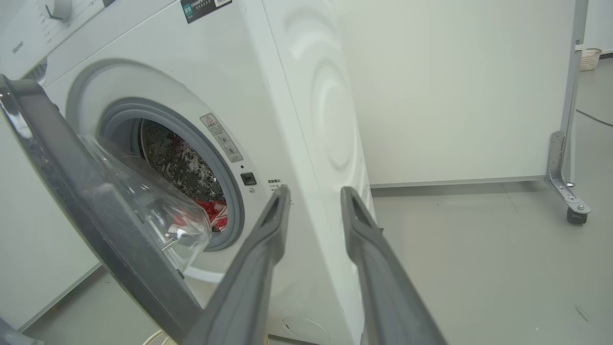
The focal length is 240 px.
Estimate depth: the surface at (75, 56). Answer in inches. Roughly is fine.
14
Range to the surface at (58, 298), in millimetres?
986
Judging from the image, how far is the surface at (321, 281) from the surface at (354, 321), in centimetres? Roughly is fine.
17
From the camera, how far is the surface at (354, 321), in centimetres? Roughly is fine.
53
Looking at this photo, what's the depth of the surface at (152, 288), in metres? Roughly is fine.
0.23
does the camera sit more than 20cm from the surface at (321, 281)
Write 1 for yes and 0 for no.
1
